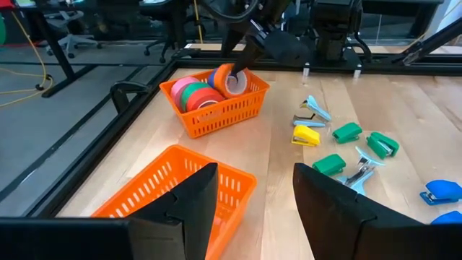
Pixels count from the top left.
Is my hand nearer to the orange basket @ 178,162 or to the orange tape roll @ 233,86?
orange basket
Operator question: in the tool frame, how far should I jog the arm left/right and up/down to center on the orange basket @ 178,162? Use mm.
75 left and 72 down
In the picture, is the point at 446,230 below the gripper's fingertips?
yes
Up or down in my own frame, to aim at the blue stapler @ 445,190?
down
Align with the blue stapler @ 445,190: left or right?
right
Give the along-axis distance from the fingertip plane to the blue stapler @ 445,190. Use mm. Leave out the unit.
119
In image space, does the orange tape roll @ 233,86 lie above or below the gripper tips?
above
